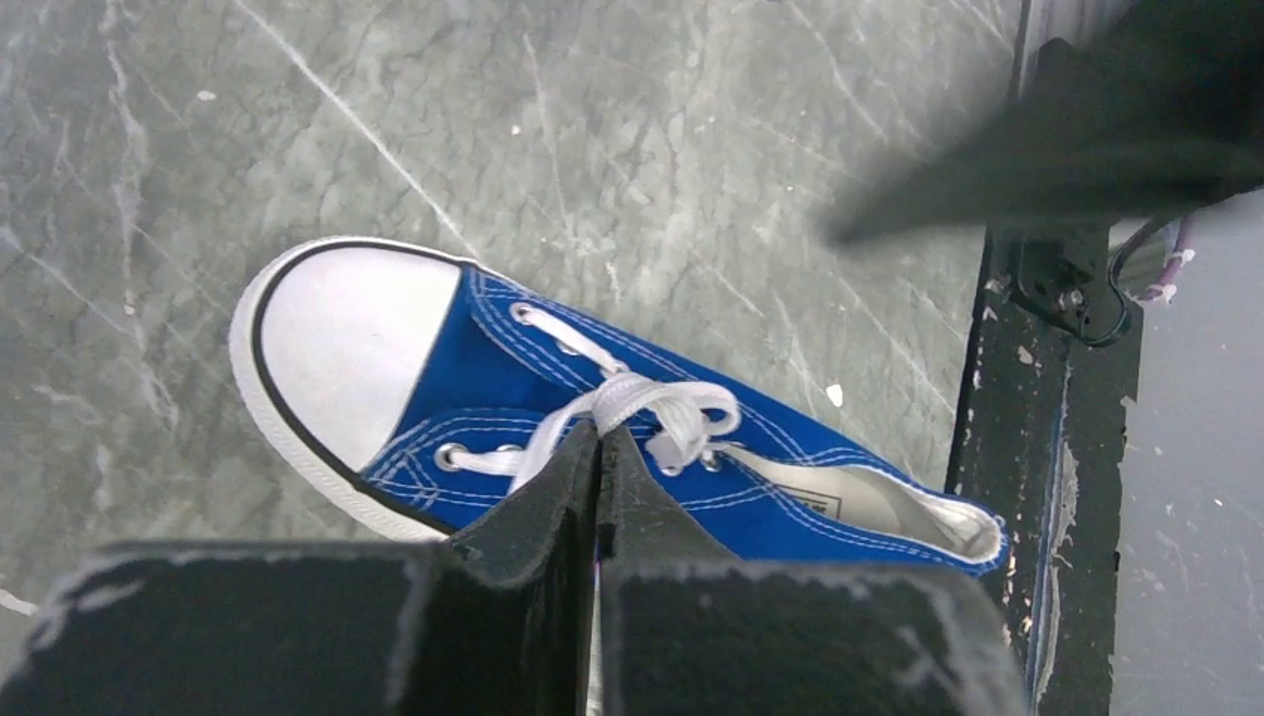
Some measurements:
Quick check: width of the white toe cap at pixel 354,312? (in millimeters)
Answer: The true width of the white toe cap at pixel 354,312 is 47mm.
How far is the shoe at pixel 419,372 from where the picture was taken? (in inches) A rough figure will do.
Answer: Along the camera's viewing axis, the shoe at pixel 419,372 is 7in out.
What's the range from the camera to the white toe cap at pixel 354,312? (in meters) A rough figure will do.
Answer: The estimated depth of the white toe cap at pixel 354,312 from the camera is 0.18m.
